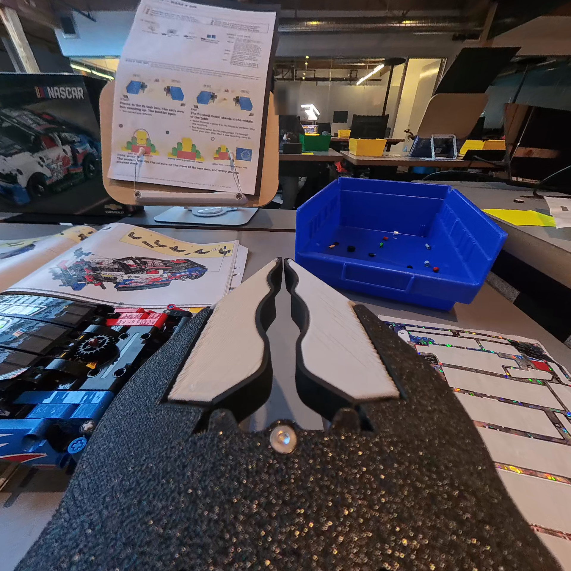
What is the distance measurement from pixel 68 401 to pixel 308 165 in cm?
180.5

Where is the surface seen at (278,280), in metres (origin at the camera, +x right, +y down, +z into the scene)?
(-0.004, -0.002, 0.122)

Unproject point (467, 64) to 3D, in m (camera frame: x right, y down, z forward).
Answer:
(0.937, -1.138, 1.231)

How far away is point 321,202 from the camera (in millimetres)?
384

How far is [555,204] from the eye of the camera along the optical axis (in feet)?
1.100

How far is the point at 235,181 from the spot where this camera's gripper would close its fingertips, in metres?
0.387

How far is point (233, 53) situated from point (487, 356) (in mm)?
668

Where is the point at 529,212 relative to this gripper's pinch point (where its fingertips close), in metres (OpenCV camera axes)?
(0.375, -0.098, 0.216)

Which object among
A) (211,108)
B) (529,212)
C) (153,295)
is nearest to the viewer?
(153,295)

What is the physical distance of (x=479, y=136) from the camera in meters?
2.432

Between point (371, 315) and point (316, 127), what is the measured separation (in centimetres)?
459.9

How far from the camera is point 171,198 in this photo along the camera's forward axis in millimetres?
456

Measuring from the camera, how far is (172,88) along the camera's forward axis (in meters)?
0.464

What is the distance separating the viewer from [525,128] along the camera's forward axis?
531 mm

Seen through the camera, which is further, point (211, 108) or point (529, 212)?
point (211, 108)

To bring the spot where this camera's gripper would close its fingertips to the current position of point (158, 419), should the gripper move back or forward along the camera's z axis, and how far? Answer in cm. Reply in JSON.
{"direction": "back", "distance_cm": 9.4}

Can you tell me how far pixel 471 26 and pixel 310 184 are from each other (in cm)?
631.3

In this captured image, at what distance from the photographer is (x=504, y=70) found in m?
4.805

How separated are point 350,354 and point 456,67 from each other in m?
1.866

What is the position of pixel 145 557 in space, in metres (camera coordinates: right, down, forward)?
(-0.022, 0.042, 0.037)

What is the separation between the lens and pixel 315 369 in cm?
7.1

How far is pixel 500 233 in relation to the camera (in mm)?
234

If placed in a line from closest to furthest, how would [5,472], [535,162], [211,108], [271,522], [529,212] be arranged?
[271,522] < [5,472] < [529,212] < [211,108] < [535,162]

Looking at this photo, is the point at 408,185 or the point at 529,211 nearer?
the point at 529,211

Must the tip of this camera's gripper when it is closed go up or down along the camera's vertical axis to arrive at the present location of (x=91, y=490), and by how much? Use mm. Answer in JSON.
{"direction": "down", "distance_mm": 54}

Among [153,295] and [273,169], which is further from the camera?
[273,169]

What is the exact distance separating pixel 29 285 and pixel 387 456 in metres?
0.383
